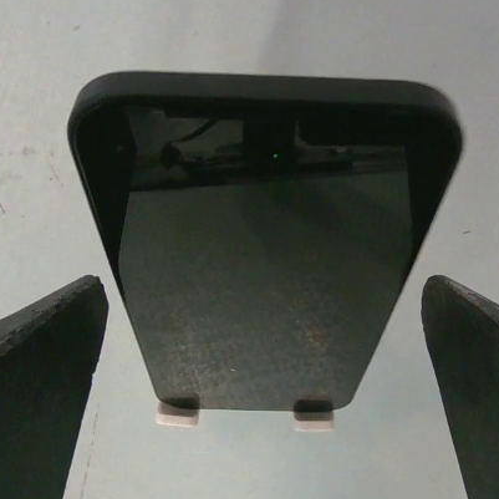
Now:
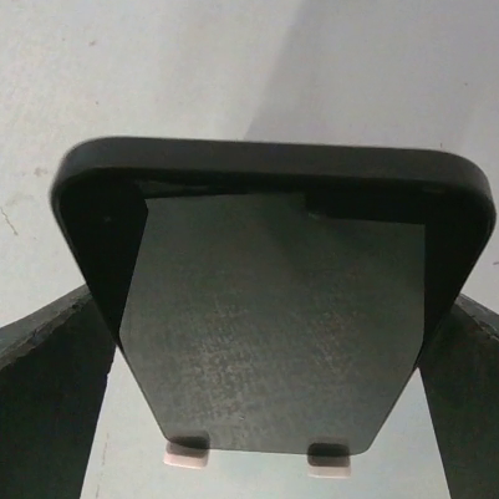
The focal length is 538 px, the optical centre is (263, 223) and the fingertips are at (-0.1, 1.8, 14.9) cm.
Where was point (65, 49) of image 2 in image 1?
[49, 32]
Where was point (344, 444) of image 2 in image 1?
[327, 400]
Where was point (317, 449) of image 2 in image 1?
[303, 406]
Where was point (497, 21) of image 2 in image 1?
[464, 8]
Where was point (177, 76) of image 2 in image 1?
[160, 58]
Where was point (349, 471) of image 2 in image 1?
[332, 424]
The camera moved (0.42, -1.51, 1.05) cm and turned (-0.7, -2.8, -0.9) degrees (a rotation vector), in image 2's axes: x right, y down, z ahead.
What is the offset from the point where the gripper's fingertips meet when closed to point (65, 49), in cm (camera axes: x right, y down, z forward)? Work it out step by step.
Same point in image 1: (49, 32)
Lens distortion: small
Without the rotation = (49, 32) rotated by (0.7, 2.8, 0.9) degrees = (81, 25)
Disparity in y = 25 - 49 = -24 px
Pixels from centre = 25 - 223 = -198 px
Depth = (focal length · move down - pixels from centre · move ahead) / disparity = (538 · (-1.51) - (-198) · 1.05) / (-24) = (-812.38 - (-207.9)) / (-24) = -604.48 / (-24) = 25.2 cm
Right of the camera = (x - centre x) · depth / focal length = (65 - 263) · 25.2 / 538 = -9.3 cm
Down from the camera = (y - centre y) · depth / focal length = (49 - 223) · 25.2 / 538 = -8.2 cm
Offset = (right, down, depth) - fingertips = (-9.3, -8.2, 25.2) - (-0.1, 1.8, 14.9) = (-9.2, -10.0, 10.3) cm
Between the fingers? no
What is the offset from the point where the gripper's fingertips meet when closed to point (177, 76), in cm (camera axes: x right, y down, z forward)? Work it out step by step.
Same point in image 1: (160, 58)
Lens distortion: small
Without the rotation = (160, 58) rotated by (0.7, 2.8, 0.9) degrees = (189, 51)
Disparity in y = 51 - 76 = -25 px
Pixels from centre = 51 - 223 = -172 px
Depth = (focal length · move down - pixels from centre · move ahead) / disparity = (538 · (-1.51) - (-172) · 1.05) / (-25) = (-812.38 - (-180.6)) / (-25) = -631.78 / (-25) = 25.3 cm
Right of the camera = (x - centre x) · depth / focal length = (177 - 263) · 25.3 / 538 = -4.0 cm
Down from the camera = (y - centre y) · depth / focal length = (76 - 223) · 25.3 / 538 = -6.9 cm
Offset = (right, down, depth) - fingertips = (-4.0, -6.9, 25.3) - (-0.1, 1.8, 14.9) = (-3.9, -8.7, 10.4) cm
Between the fingers? no
